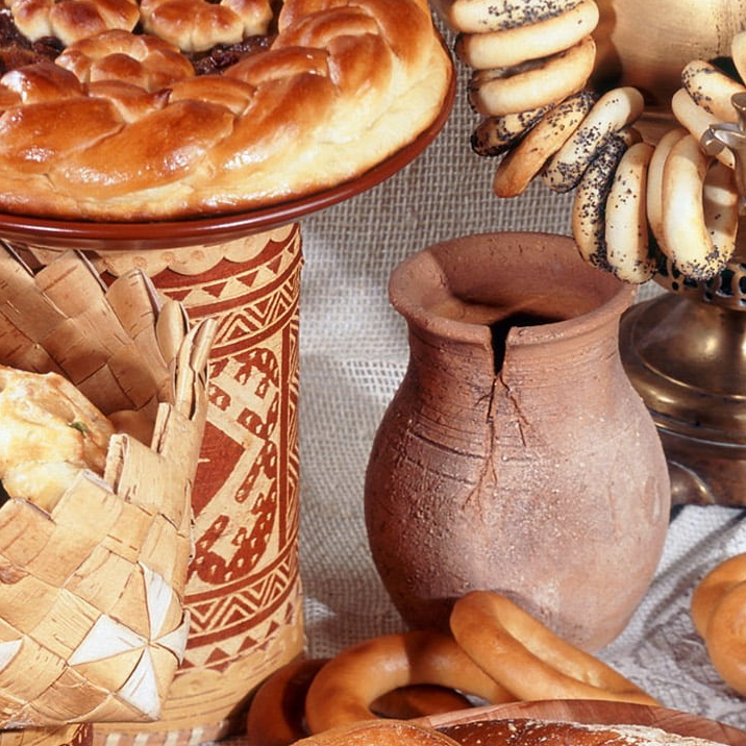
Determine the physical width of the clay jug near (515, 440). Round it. 11 cm.
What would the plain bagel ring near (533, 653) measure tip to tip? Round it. 9 cm.
